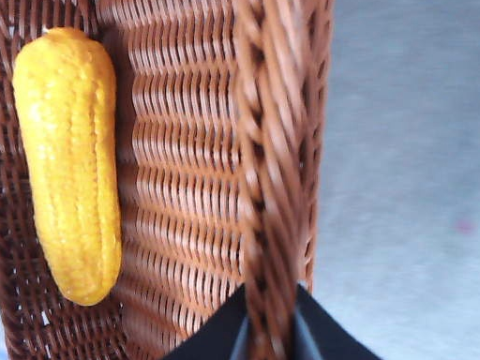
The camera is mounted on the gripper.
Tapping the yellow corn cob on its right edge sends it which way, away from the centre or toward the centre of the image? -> away from the centre
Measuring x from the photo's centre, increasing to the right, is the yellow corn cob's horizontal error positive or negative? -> negative
